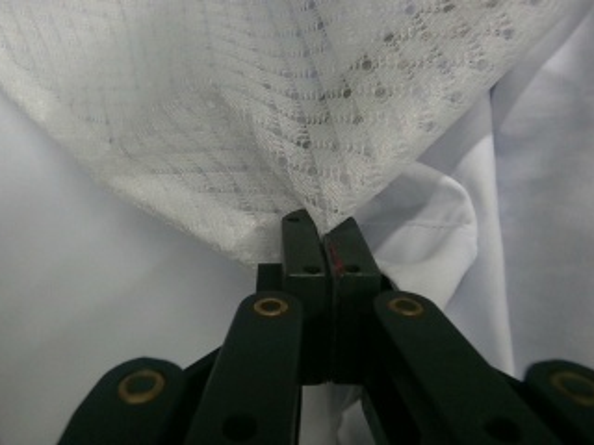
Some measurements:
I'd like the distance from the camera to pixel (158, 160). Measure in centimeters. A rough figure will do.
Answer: Pixel (158, 160) sits about 13 cm away.
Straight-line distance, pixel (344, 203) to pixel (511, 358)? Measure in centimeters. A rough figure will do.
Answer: It comes to 11 cm.
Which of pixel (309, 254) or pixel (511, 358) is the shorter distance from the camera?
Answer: Pixel (309, 254) sits closer.
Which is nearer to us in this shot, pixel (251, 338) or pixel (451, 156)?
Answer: That's pixel (251, 338).
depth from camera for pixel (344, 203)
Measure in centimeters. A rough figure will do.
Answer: The camera is 10 cm from pixel (344, 203).
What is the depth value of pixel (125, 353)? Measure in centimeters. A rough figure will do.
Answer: It's roughly 14 cm from the lens.
